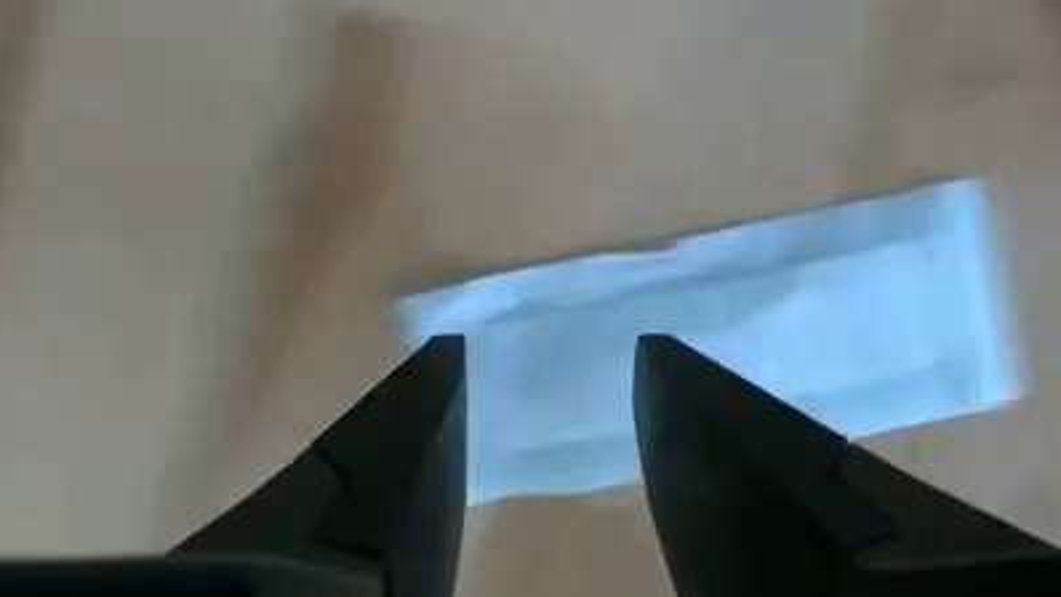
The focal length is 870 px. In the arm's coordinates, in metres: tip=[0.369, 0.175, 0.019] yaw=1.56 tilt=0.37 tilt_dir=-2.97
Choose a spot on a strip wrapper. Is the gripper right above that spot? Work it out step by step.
Strip wrapper: pixel (731, 331)
Where the gripper would land: (560, 335)
Error right in the image: about 0.027 m
Error up in the image: about 0.001 m
Image right, in the arm's axes = (cos(yaw), sin(yaw)) = (cos(1.56), sin(1.56)) = (0.011, 1.000)
Image up, in the arm's axes = (-sin(yaw), cos(yaw)) = (-1.000, 0.011)
Move = error right * image right + error up * image up = 0.027 * (0.011, 1.000) + 0.001 * (-1.000, 0.011) = (-0.001, 0.027) m
New position = tip + move = (0.369, 0.175) + (-0.001, 0.027) = (0.368, 0.202) m
Distance to move = sqrt((-0.001)^2 + 0.027^2) = 0.027 m
Lined up (within 0.02 m)? 0.027 >= 0.02, so no
